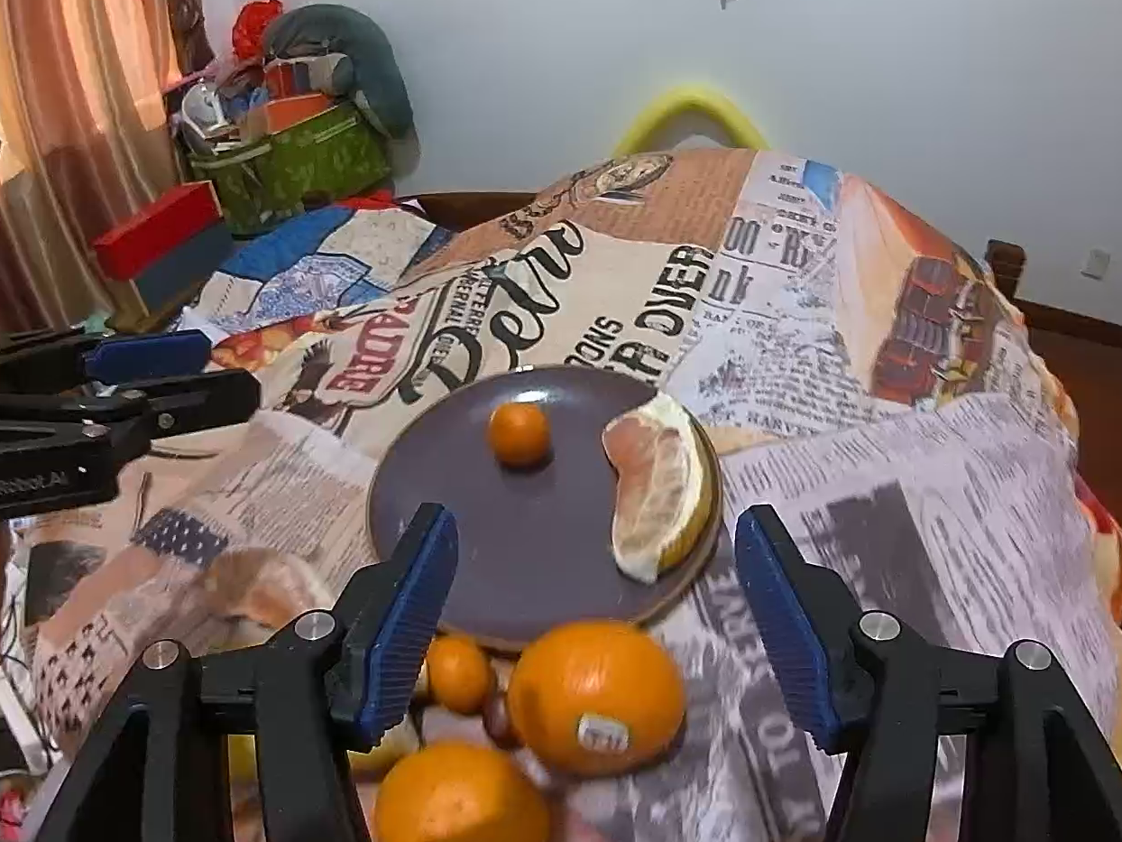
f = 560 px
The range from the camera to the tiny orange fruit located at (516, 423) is 31.5 centimeters.
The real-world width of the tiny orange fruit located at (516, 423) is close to 3.6 centimeters.
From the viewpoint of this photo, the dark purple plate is 27.6 centimeters away.
